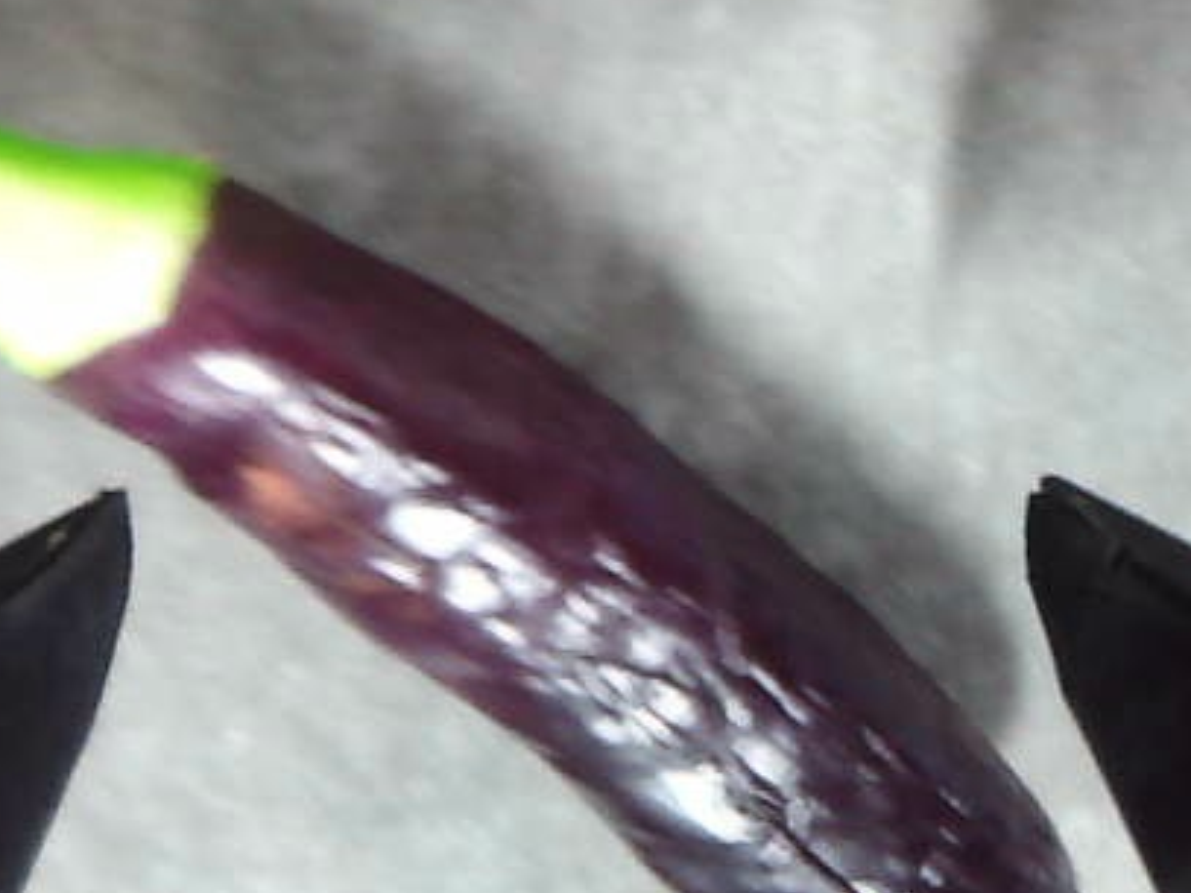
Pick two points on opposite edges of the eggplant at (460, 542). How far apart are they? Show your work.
Physical size ≈ 3.3 cm
Endpoints: (382, 642), (586, 385)
Size in the image = sqrt((586 - 382)^2 + (642 - 385)^2) = 328 px
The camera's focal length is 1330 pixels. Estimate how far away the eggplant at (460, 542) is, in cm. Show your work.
Distance = focal length * physical size / size in the image = 1330 * 3.3 / 328 = 13.4 cm
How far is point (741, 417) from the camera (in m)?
0.168
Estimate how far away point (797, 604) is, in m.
0.149
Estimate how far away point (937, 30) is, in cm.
15.3
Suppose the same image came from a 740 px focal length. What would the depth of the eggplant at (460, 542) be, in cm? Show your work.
Distance = focal length * physical size / size in the image = 740 * 3.3 / 328 = 7.4 cm
